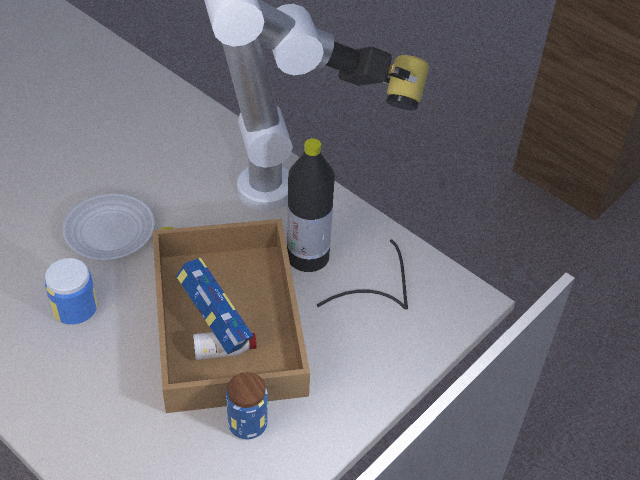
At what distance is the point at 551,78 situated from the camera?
10.183ft

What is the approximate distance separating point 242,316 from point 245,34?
1.768ft

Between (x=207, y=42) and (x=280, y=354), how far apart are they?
7.667ft

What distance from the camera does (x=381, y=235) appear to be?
80.63 inches

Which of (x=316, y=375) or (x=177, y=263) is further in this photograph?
(x=177, y=263)

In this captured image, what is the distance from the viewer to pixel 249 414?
5.389 feet

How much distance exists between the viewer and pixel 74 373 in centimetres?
178.7

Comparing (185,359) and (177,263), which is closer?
(185,359)

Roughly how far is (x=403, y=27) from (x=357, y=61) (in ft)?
7.208

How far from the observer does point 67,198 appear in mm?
2087

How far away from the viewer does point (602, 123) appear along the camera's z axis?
10.035 feet

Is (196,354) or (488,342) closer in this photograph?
(196,354)

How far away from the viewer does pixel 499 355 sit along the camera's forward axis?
1.683m

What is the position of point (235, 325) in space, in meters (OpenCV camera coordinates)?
(-0.153, 0.154, 1.750)

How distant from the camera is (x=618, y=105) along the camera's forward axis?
297.7 cm

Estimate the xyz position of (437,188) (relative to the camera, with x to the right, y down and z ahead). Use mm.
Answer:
(411, -180, 3388)

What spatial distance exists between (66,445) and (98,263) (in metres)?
0.418
